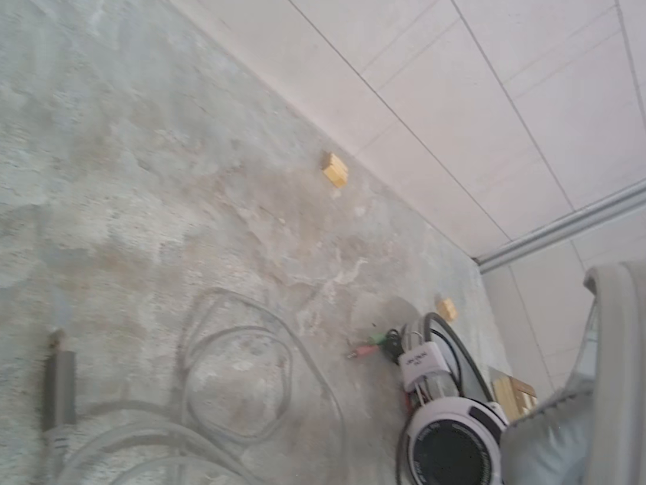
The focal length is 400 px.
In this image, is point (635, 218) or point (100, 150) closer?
point (100, 150)

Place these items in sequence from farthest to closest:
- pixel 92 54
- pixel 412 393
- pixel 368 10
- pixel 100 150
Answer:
pixel 368 10 > pixel 412 393 > pixel 92 54 > pixel 100 150

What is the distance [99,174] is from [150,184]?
0.118 ft

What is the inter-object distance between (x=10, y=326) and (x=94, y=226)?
0.074 metres

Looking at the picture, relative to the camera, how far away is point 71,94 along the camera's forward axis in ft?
0.875

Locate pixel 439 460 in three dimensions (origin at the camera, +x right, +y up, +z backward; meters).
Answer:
(0.102, -0.180, -0.338)

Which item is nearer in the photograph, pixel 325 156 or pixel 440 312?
pixel 325 156

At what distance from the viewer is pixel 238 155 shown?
1.241 feet

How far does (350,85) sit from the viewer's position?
0.542m

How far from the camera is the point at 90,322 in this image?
209 mm

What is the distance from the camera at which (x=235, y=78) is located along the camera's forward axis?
0.431m

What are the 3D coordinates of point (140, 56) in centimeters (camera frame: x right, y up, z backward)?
(-15.2, 14.1, -33.4)

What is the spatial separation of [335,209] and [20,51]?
316mm

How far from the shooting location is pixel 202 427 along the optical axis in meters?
0.232

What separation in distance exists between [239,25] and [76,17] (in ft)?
0.635

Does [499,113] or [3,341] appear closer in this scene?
[3,341]

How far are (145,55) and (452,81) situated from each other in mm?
393

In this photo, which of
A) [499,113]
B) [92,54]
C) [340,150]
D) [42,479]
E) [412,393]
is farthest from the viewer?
[499,113]

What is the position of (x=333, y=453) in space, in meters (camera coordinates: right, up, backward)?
(0.008, -0.160, -0.306)

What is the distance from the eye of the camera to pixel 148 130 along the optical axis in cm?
30.5

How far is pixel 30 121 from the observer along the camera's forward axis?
236 mm

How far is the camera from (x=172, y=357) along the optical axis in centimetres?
23.7

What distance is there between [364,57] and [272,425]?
421mm
